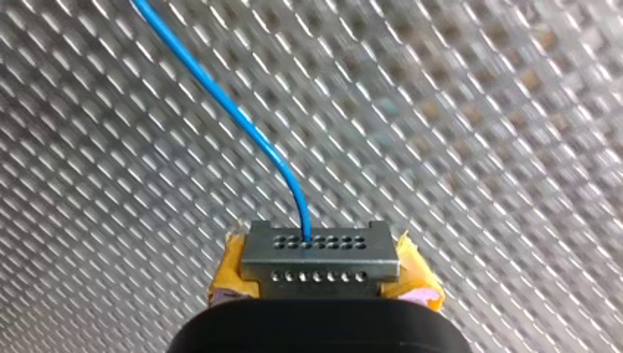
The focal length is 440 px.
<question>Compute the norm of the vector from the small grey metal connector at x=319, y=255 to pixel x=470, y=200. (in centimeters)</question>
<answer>14.7</answer>
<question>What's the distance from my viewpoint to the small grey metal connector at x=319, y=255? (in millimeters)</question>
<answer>118</answer>
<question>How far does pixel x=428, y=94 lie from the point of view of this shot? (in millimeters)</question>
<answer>209</answer>
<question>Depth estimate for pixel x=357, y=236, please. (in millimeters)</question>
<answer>127</answer>
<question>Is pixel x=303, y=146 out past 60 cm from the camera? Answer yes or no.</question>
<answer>No.</answer>
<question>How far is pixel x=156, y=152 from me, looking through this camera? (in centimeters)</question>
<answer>25.8</answer>
